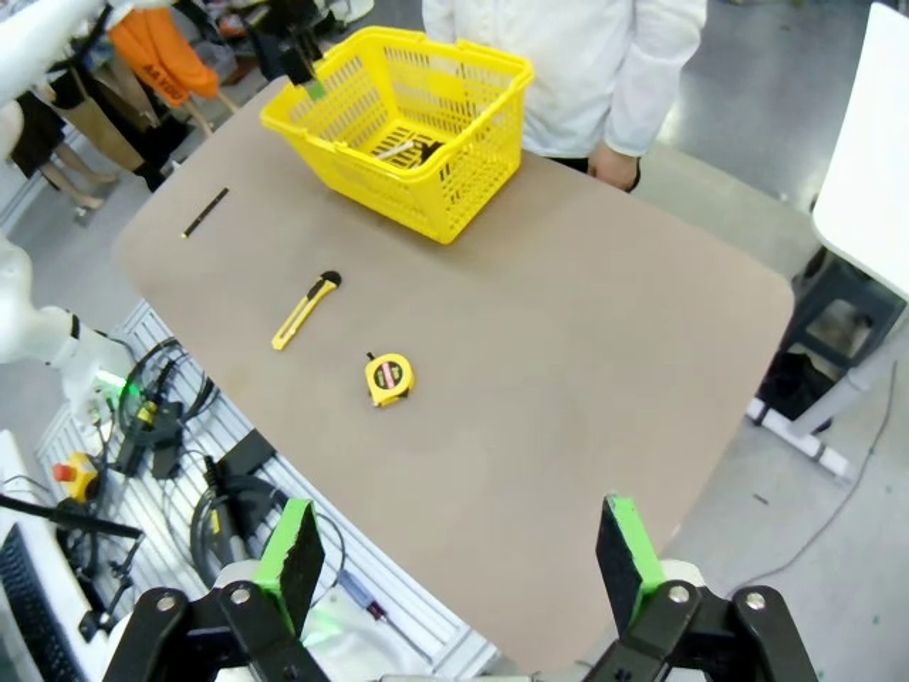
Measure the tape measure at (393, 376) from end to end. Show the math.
True size ≈ 6.1 cm
Edges: (367, 382), (413, 373)
Apparent size = sqrt((413 - 367)^2 + (382 - 373)^2) = 47 px
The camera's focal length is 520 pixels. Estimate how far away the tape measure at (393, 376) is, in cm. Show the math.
Depth = focal length * true size / apparent size = 520 * 6.1 / 47 = 67.5 cm
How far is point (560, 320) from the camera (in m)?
0.653
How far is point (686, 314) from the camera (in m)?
0.619
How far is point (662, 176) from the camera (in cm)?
186.9
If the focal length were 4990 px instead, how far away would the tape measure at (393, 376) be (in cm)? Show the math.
Depth = focal length * true size / apparent size = 4990 * 6.1 / 47 = 647.6 cm
